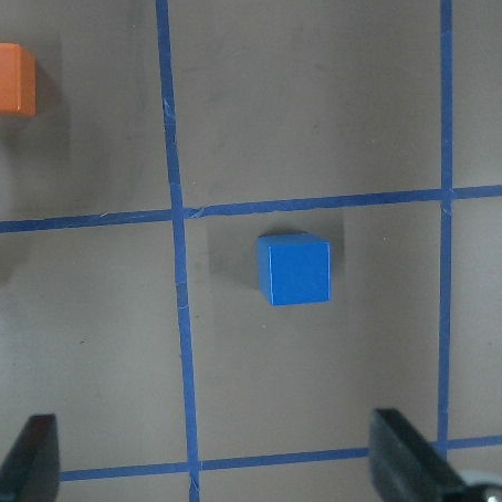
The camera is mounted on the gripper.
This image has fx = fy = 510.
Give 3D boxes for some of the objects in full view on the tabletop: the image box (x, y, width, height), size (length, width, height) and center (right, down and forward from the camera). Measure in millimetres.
1. blue cube: [257, 233, 74, 72], [54, 53, 50], [31, 11, 441] mm

